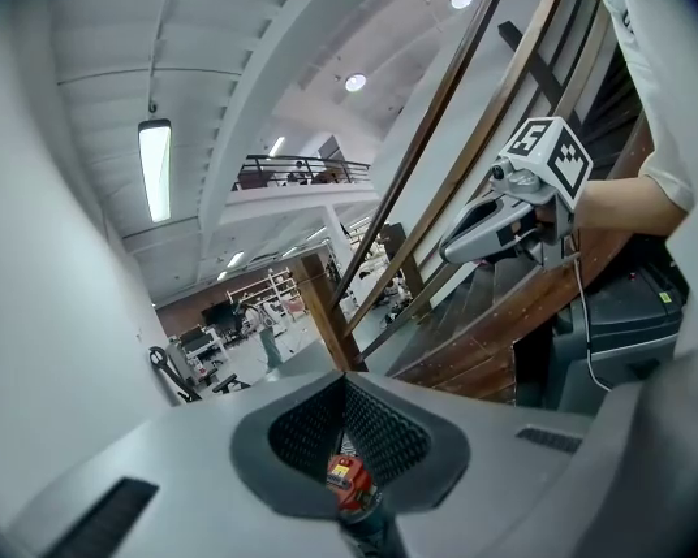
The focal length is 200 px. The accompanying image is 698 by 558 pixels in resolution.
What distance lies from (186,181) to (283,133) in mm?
4001

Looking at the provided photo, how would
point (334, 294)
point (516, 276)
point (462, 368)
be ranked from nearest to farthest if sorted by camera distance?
1. point (516, 276)
2. point (462, 368)
3. point (334, 294)

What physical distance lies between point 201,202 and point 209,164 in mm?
739

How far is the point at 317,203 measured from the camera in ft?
12.78

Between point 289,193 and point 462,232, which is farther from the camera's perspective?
point 289,193

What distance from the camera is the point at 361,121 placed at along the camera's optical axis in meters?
5.40

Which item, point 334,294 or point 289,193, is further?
point 289,193

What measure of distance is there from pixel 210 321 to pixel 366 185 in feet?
20.28

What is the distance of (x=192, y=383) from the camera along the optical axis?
2028 millimetres

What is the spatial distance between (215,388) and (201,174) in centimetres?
207.7

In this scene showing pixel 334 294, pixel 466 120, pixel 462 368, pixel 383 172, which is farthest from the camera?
pixel 383 172

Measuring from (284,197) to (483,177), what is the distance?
3.10 meters

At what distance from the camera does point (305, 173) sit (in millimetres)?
4159

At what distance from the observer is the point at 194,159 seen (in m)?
1.37

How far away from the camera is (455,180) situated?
0.59 metres

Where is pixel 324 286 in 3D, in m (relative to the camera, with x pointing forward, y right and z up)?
(1.300, -0.160, -0.052)

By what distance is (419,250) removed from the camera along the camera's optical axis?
2272 mm

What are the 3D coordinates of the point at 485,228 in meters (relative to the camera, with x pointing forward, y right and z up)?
(0.174, 0.137, 0.051)

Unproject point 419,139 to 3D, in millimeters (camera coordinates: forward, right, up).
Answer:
(612, 262, 508)

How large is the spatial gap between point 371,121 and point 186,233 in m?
6.50

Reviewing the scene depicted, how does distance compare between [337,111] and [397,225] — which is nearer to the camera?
[397,225]

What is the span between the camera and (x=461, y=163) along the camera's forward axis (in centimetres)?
56.0

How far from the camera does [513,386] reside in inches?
30.19
